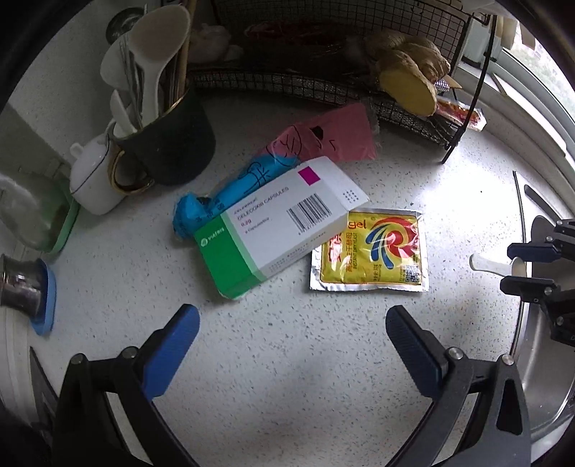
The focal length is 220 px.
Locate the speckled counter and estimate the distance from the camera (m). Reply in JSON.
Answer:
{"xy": [288, 359], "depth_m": 0.145}

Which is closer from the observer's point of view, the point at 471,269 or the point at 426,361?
the point at 426,361

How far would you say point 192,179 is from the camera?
0.653 ft

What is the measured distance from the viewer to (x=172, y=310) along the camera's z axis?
0.162 m

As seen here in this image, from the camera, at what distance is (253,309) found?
0.520 ft

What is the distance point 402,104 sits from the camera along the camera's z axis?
0.145 m

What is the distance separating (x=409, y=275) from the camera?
15.3cm

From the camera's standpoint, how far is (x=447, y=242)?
162mm

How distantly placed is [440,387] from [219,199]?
0.575 feet

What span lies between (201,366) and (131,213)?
175 mm

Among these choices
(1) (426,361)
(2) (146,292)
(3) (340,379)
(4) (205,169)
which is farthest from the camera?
(4) (205,169)

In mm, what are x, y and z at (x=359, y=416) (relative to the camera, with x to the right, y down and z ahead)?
(54, 136, 125)

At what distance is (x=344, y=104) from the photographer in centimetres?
19.1

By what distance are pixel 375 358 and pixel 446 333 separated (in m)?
0.068

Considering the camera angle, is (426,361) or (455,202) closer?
(426,361)

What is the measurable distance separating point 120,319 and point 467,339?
32.6 centimetres

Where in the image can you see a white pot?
[92, 180]

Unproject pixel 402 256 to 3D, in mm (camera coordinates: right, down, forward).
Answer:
(88, 12, 157)

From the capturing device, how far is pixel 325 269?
160 mm
